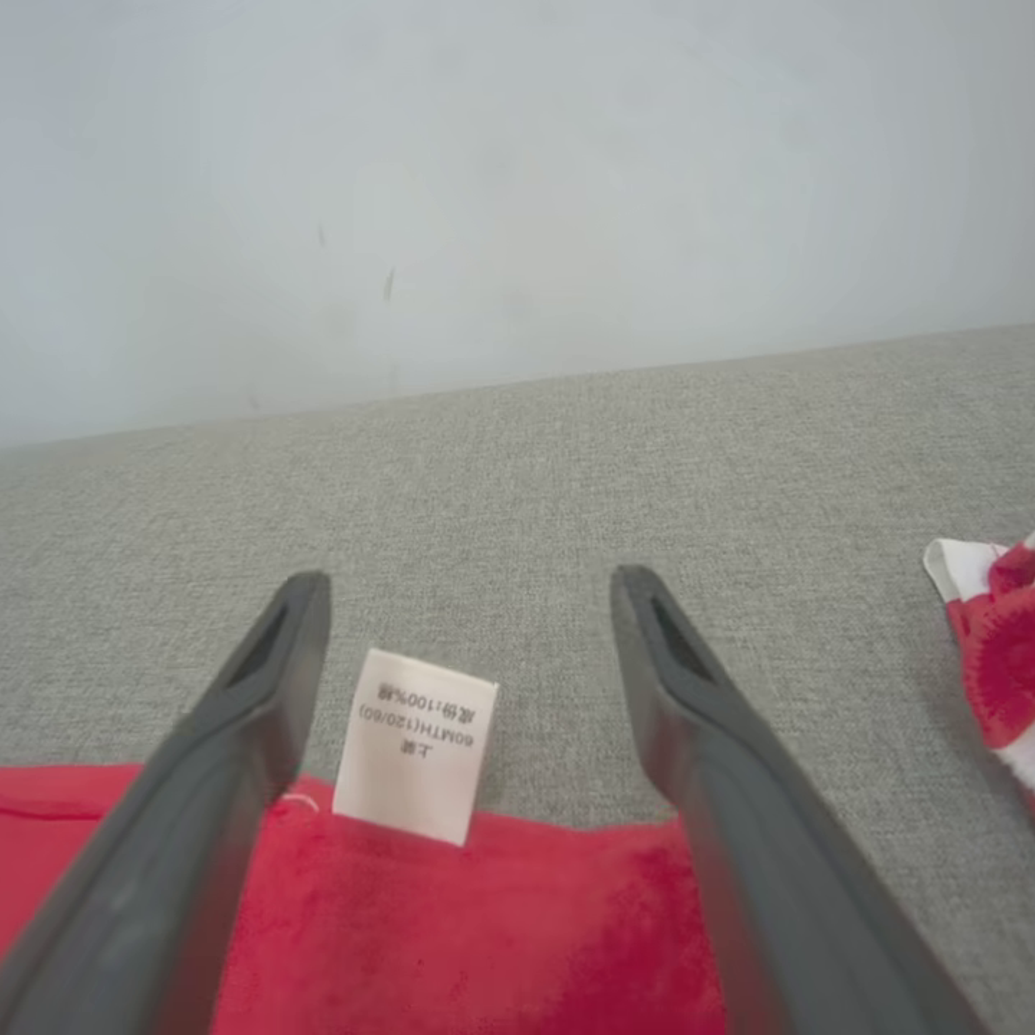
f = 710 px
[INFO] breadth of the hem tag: 2.6 centimetres
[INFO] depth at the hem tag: 13.0 centimetres
